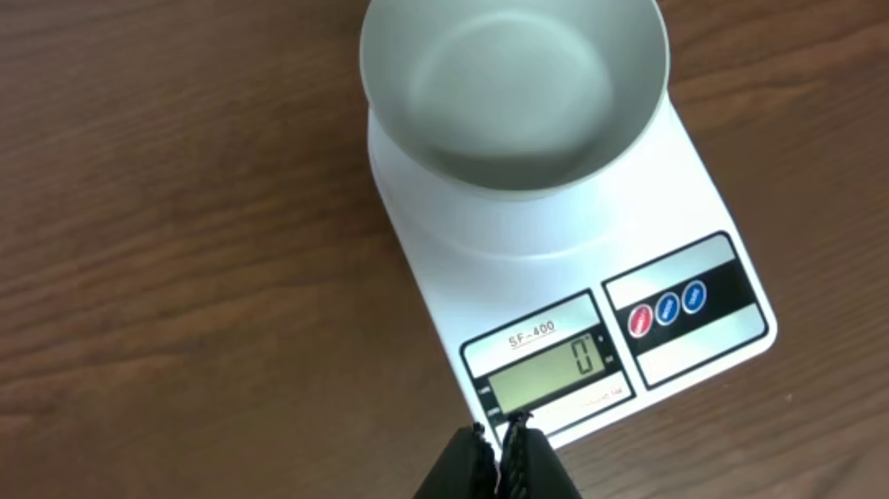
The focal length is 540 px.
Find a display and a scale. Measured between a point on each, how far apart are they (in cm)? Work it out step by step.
Display: pixel (548, 371), depth: about 24.8 cm
Scale: pixel (598, 304), depth: about 25.2 cm
Gap across the image: about 3.9 cm
Depth gap = 25.2 - 24.8 = 0.4 cm
Straight-line distance = sqrt(gap across the image^2 + depth gap^2) = sqrt(3.9^2 + 0.4^2) = 3.9 cm
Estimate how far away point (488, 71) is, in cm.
25.2
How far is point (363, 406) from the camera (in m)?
0.260
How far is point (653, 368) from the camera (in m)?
0.252
